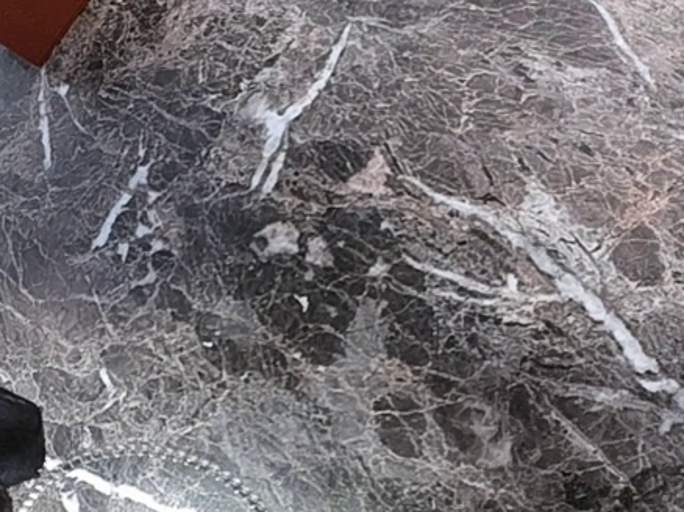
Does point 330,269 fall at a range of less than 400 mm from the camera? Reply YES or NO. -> YES
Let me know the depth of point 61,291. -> 195 mm
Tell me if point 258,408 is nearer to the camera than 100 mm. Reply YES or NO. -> NO
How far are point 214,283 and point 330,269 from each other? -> 40 mm
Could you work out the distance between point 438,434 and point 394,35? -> 132 mm
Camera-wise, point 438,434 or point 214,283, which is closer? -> point 438,434
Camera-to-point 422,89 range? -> 169 mm
